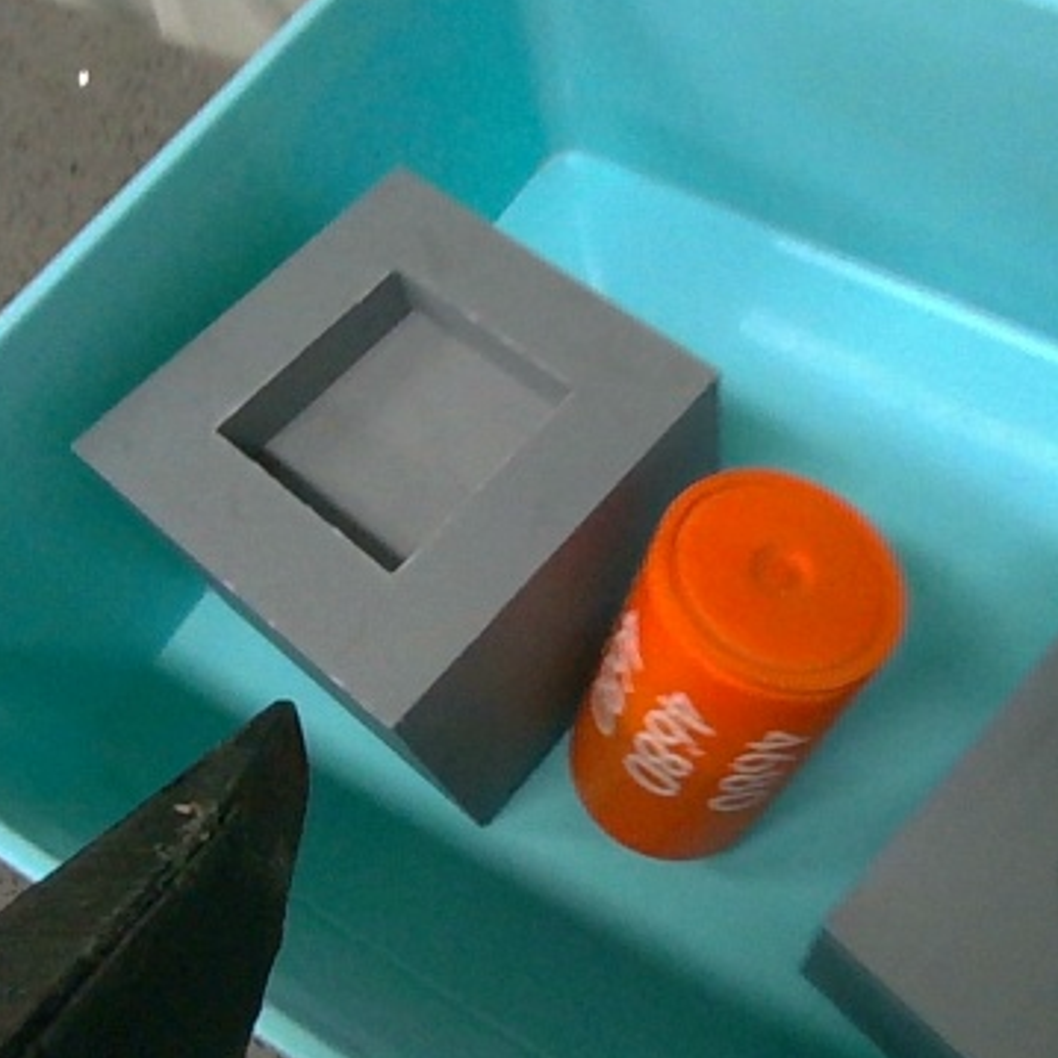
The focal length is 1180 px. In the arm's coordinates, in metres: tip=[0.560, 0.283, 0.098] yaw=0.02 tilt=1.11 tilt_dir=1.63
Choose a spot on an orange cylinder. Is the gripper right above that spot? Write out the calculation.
Orange cylinder: at (764, 611)
Where the gripper would land: (763, 1025)
Offset right in the image: about 0.002 m
Offset up in the image: about 0.045 m
Image right, in the arm's axes = (cos(yaw), sin(yaw)) = (cos(0.02), sin(0.02)) = (1.000, 0.020)
Image up, in the arm's axes = (-sin(yaw), cos(yaw)) = (-0.020, 1.000)
Move = offset right * image right + offset up * image up = 0.002 * (1.000, 0.020) + 0.045 * (-0.020, 1.000) = (0.001, 0.045) m
New position = tip + move = (0.560, 0.283) + (0.001, 0.045) = (0.561, 0.328) m
Length of the move = sqrt(0.001^2 + 0.045^2) = 0.045 m
Lined up (within 0.02 m)? 0.045 >= 0.02, so no
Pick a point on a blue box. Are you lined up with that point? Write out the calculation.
Blue box: at (1053, 272)
Where the gripper would land: (763, 1025)
Offset right in the image: about 0.079 m
Offset up in the image: about 0.169 m
Image right, in the arm's axes = (cos(yaw), sin(yaw)) = (cos(0.02), sin(0.02)) = (1.000, 0.020)
Image up, in the arm's axes = (-sin(yaw), cos(yaw)) = (-0.020, 1.000)
Move = offset right * image right + offset up * image up = 0.079 * (1.000, 0.020) + 0.169 * (-0.020, 1.000) = (0.076, 0.171) m
New position = tip + move = (0.560, 0.283) + (0.076, 0.171) = (0.636, 0.454) m
Length of the move = sqrt(0.076^2 + 0.171^2) = 0.187 m
Lined up (within 0.02 m)? 0.187 >= 0.02, so no
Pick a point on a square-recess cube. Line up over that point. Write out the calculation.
Square-recess cube: at (422, 449)
Where the gripper would land: (763, 1025)
Offset right in the image: about -0.064 m
Offset up in the image: about 0.094 m
Image right, in the arm's axes = (cos(yaw), sin(yaw)) = (cos(0.02), sin(0.02)) = (1.000, 0.020)
Image up, in the arm's axes = (-sin(yaw), cos(yaw)) = (-0.020, 1.000)
Move = offset right * image right + offset up * image up = -0.064 * (1.000, 0.020) + 0.094 * (-0.020, 1.000) = (-0.066, 0.093) m
New position = tip + move = (0.560, 0.283) + (-0.066, 0.093) = (0.494, 0.376) m
Length of the move = sqrt((-0.066)^2 + 0.093^2) = 0.114 m
Already lined up (within 0.02 m)? 0.114 >= 0.02, so no
